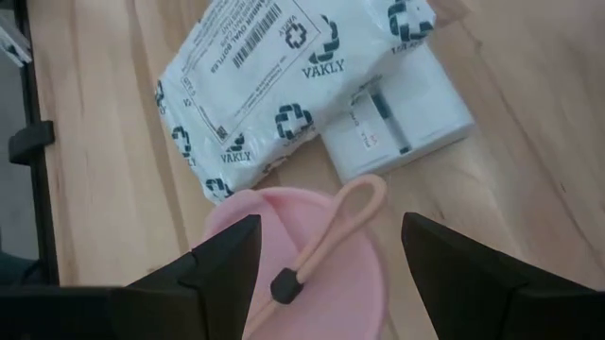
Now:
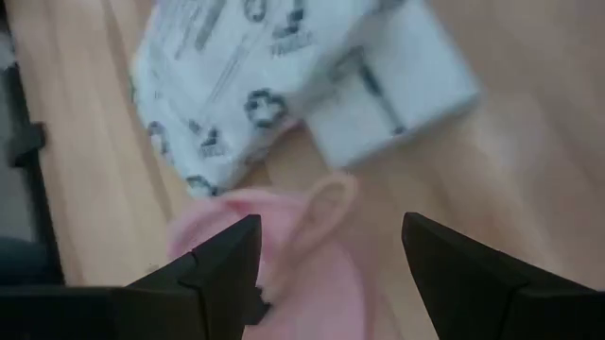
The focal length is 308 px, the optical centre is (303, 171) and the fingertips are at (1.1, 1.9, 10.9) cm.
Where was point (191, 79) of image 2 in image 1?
[225, 91]
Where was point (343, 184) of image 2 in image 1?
[373, 184]
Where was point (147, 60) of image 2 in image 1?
[182, 71]
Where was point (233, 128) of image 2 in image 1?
[259, 137]
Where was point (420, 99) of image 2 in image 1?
[424, 124]
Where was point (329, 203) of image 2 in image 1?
[358, 201]
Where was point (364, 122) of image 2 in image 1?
[374, 140]
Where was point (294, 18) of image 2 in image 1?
[331, 47]
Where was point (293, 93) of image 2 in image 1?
[320, 109]
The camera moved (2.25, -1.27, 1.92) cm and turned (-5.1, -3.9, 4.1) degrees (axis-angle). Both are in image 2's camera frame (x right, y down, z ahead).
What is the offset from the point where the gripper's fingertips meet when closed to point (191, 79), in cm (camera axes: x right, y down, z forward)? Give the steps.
Same point in image 1: (225, 91)
Lens distortion: small
Without the rotation = (225, 91) rotated by (5.1, 3.9, -4.1) degrees = (239, 68)
Parallax in x = 239 - 191 = 48 px
Pixels from centre = 239 - 303 = -64 px
Depth = (focal length * move right - pixels from centre * move ahead) / parallax = (308 * 2.25 - (-64) * 1.92) / 48 = (693 - (-122.88)) / 48 = 815.88 / 48 = 17.0 cm
Right of the camera = (x - centre x) * depth / focal length = (191 - 303) * 17.0 / 308 = -6.2 cm
Down from the camera = (y - centre y) * depth / focal length = (79 - 171) * 17.0 / 308 = -5.1 cm
Offset = (right, down, depth) - fingertips = (-6.2, -5.1, 17.0) - (1.1, 1.9, 10.9) = (-7.3, -7.0, 6.1) cm
Would the fingertips close on that exact spot? no
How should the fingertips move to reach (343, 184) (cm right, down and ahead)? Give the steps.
Same point in image 1: (373, 184)
Lens distortion: small
Without the rotation = (373, 184) rotated by (5.1, 3.9, -4.1) degrees = (395, 151)
Parallax in x = 395 - 343 = 52 px
Pixels from centre = 395 - 303 = 92 px
Depth = (focal length * move right - pixels from centre * move ahead) / parallax = (308 * 2.25 - 92 * 1.92) / 52 = (693 - 176.64) / 52 = 516.36 / 52 = 9.9 cm
Right of the camera = (x - centre x) * depth / focal length = (343 - 303) * 9.9 / 308 = 1.3 cm
Down from the camera = (y - centre y) * depth / focal length = (184 - 171) * 9.9 / 308 = 0.4 cm
Offset = (right, down, depth) - fingertips = (1.3, 0.4, 9.9) - (1.1, 1.9, 10.9) = (0.2, -1.5, -1.0) cm
Would the fingertips close on that exact spot? maybe
